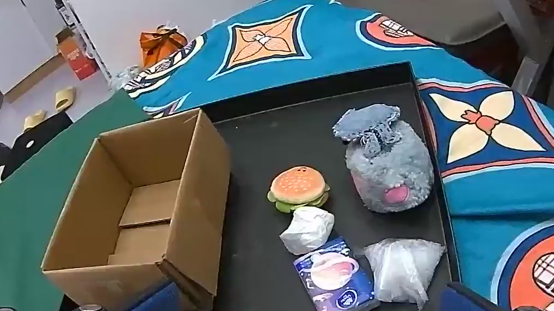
**Question:** If this photo were cropped to just its left half, would most of the cardboard box seen at (141, 221) survive the crop?
(1) no
(2) yes
**Answer:** 2

**Question:** If the toy burger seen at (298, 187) and the grey plush toy were packed into a tray keeping their left-to-right order from the photo, which end would the toy burger go in, left or right?
(1) right
(2) left
**Answer:** 2

**Question:** After rotating the image 180 degrees, is the toy burger on the left or right of the grey plush toy?
(1) right
(2) left
**Answer:** 1

